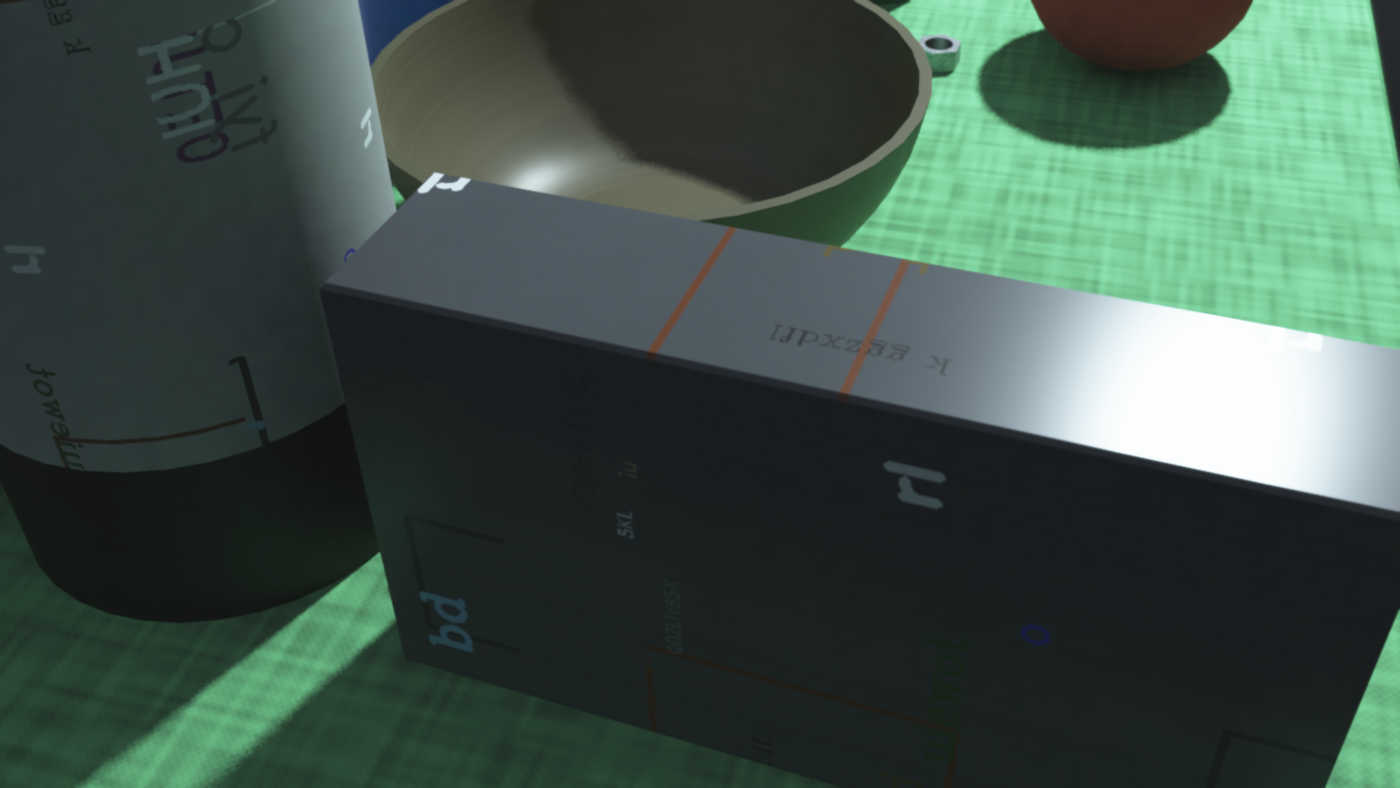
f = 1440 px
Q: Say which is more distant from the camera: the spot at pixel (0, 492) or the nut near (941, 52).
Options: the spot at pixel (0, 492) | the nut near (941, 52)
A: the nut near (941, 52)
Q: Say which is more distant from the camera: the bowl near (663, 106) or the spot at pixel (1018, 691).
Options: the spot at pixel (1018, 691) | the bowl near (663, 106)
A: the bowl near (663, 106)
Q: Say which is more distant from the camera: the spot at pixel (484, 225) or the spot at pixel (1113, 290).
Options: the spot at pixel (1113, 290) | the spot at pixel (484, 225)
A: the spot at pixel (1113, 290)
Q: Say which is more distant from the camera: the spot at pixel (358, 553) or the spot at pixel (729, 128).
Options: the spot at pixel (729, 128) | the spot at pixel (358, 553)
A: the spot at pixel (729, 128)
